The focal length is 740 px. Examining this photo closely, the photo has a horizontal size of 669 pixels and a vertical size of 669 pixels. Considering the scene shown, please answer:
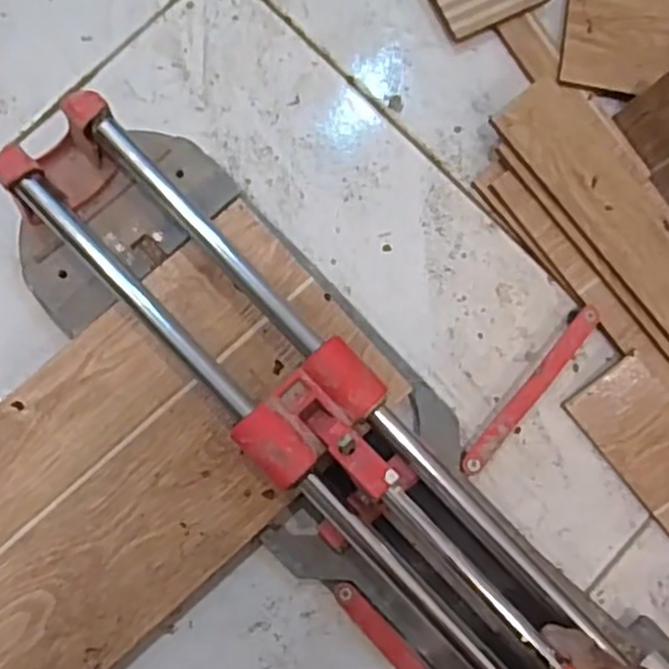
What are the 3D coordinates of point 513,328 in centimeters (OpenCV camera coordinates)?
(12.7, -0.2, 52.9)

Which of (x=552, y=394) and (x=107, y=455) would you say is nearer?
(x=107, y=455)

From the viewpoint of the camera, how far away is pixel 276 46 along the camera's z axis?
547 millimetres

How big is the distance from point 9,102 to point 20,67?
0.027 m

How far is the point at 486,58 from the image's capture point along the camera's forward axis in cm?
56.1

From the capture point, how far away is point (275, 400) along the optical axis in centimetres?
42.1

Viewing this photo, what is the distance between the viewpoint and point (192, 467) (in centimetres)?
46.3

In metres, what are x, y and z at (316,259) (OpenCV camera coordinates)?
(-0.012, -0.051, 0.522)

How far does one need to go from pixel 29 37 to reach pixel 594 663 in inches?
21.08

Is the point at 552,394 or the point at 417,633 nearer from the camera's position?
the point at 417,633

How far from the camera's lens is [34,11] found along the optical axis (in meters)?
0.536

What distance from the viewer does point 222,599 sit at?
479 millimetres

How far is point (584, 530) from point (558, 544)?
2.0cm

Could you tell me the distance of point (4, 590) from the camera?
44.0 centimetres

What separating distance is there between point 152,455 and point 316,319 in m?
0.135

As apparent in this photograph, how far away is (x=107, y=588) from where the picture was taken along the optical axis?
44.5 cm

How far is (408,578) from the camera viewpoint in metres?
0.426

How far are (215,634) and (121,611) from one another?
0.067 m

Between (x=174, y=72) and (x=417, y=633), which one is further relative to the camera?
(x=174, y=72)

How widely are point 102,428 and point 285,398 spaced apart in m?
0.125

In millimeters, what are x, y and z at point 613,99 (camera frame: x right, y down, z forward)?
(205, -171, 560)
